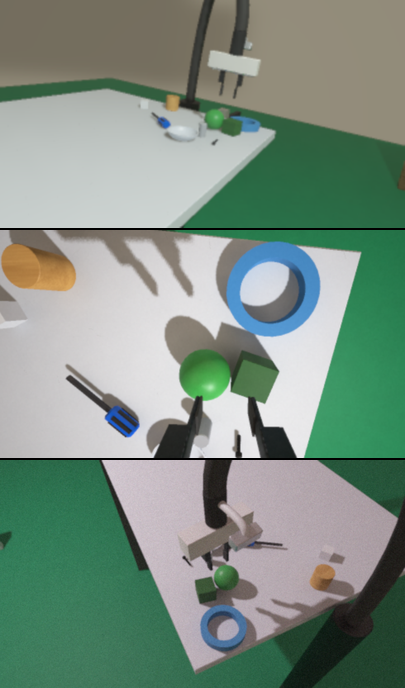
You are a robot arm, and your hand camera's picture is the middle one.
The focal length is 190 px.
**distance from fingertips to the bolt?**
17.9cm

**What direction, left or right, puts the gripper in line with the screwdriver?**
left

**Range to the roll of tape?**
22.2cm

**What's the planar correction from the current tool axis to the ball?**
left: 2.3cm and up: 0.7cm

